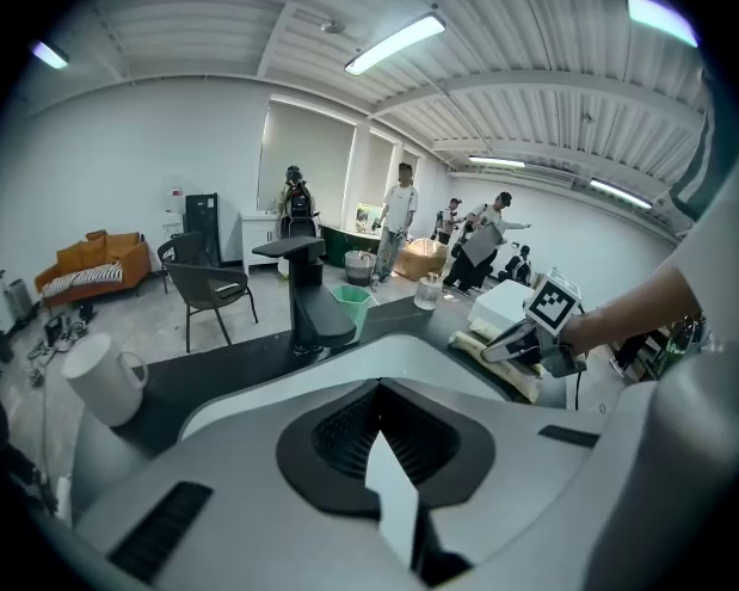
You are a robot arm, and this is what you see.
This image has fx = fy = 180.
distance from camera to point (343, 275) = 2665 millimeters
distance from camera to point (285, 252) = 178 millimeters
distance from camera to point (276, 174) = 2230 millimeters
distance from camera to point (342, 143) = 2575 millimeters
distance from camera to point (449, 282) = 2940 millimeters
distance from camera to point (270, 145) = 1958 millimeters
